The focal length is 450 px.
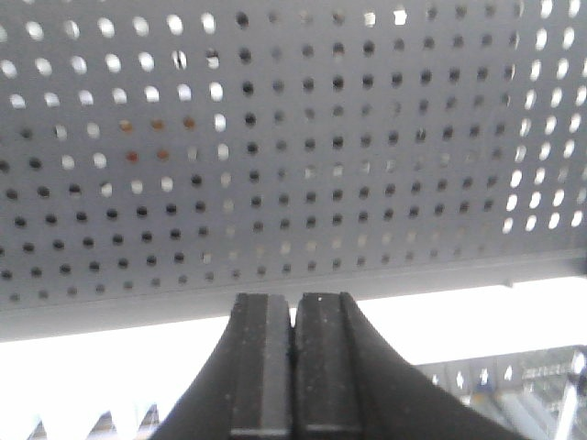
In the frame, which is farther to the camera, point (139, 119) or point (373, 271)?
point (373, 271)

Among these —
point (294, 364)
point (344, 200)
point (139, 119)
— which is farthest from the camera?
point (344, 200)

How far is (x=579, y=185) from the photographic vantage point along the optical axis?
0.280 metres

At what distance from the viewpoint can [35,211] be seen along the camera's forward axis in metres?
0.246

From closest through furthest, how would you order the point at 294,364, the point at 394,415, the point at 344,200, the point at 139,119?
the point at 394,415 → the point at 294,364 → the point at 139,119 → the point at 344,200

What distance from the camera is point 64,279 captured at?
263 millimetres

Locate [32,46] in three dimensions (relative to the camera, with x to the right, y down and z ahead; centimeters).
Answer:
(-12.2, -7.6, 21.4)

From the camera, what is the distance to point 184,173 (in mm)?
247

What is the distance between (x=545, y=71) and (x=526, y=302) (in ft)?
0.471

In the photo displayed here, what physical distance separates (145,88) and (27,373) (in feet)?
0.575

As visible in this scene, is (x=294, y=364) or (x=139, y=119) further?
(x=139, y=119)

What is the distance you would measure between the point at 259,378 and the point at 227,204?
18.6 cm

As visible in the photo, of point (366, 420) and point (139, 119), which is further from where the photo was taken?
point (139, 119)

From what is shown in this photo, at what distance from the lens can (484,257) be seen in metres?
0.293

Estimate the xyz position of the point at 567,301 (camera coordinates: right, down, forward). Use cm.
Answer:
(17.6, 6.1, 29.4)

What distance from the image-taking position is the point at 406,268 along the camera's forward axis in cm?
29.0

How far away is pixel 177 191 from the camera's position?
0.250m

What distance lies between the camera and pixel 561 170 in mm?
279

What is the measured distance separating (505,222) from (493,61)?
104 mm

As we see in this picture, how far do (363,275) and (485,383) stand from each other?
0.102 metres

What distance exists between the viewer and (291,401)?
0.073 meters

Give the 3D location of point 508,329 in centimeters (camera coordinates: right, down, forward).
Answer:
(13.3, 7.6, 28.3)

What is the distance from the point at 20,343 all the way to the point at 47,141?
0.416 ft
